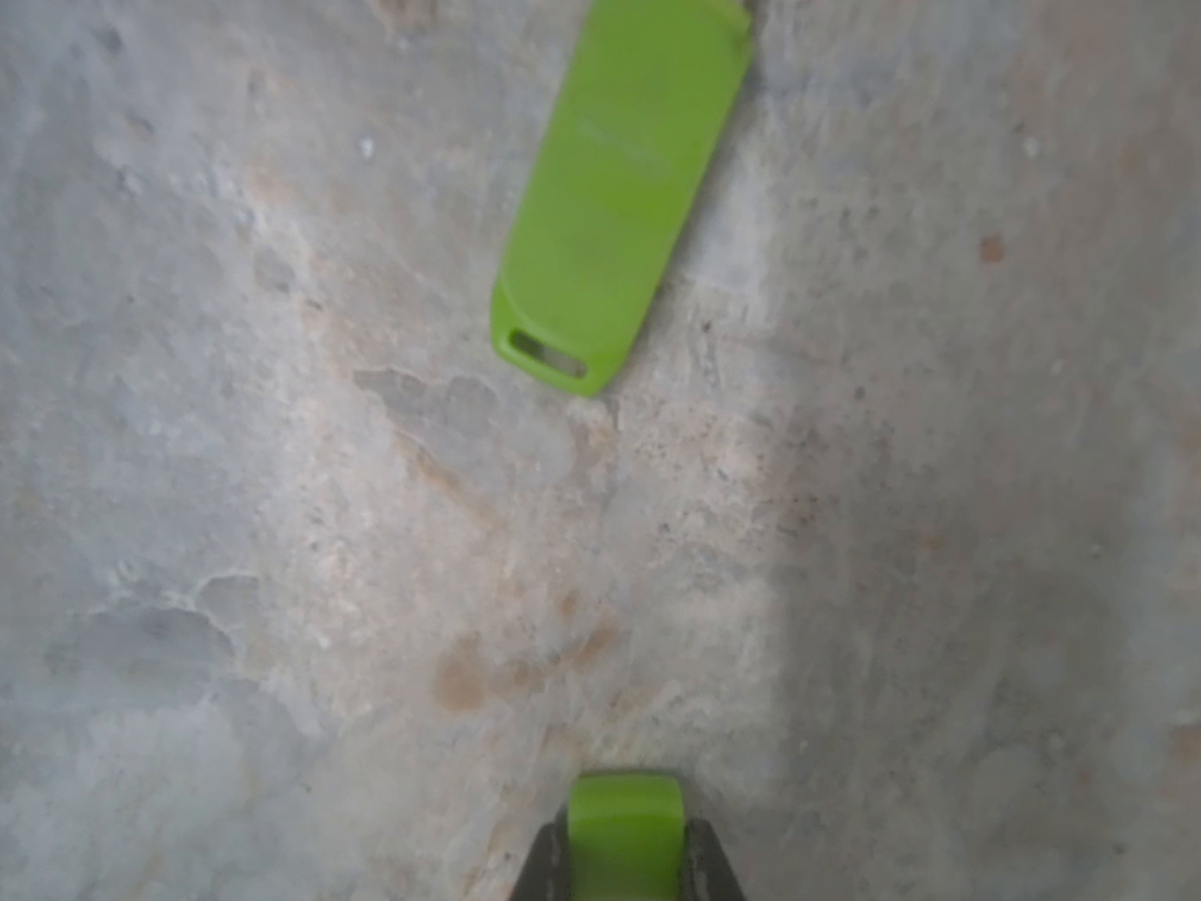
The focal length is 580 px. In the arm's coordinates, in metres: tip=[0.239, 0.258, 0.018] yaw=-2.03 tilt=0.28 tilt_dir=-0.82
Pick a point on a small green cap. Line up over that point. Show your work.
Small green cap: pixel (626, 815)
Going straight down, the gripper lands at: (625, 846)
Error right in the picture ≈ 0.000 m
Error up in the picture ≈ 0.010 m
Picture right, in the arm's axes = (cos(yaw), sin(yaw)) = (cos(-2.03), sin(-2.03)) = (-0.443, -0.896)
Picture up, in the arm's axes = (-sin(yaw), cos(yaw)) = (0.896, -0.443)
Move = error right × picture right + error up × picture up = 0.000 × (-0.443, -0.896) + 0.010 × (0.896, -0.443) = (0.009, -0.004) m
Goal = tip + move = (0.239, 0.258) + (0.009, -0.004) = (0.248, 0.254) m
Length of the move = √(0.009² + (-0.004)²) = 0.010 m
Already lined up (within 0.02 m)? 0.010 < 0.02, so yes
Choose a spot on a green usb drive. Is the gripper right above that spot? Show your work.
Green usb drive: pixel (622, 172)
Going straight down, the gripper lands at: (625, 846)
Error right in the picture ≈ -0.002 m
Error up in the picture ≈ 0.092 m
Picture right, in the arm's axes = (cos(yaw), sin(yaw)) = (cos(-2.03), sin(-2.03)) = (-0.443, -0.896)
Picture up, in the arm's axes = (-sin(yaw), cos(yaw)) = (0.896, -0.443)
Move = error right × picture right + error up × picture up = -0.002 × (-0.443, -0.896) + 0.092 × (0.896, -0.443) = (0.083, -0.039) m
Goal = tip + move = (0.239, 0.258) + (0.083, -0.039) = (0.322, 0.219) m
Length of the move = √(0.083² + (-0.039)²) = 0.092 m
Lined up (within 0.02 m)? 0.092 ≥ 0.02, so no
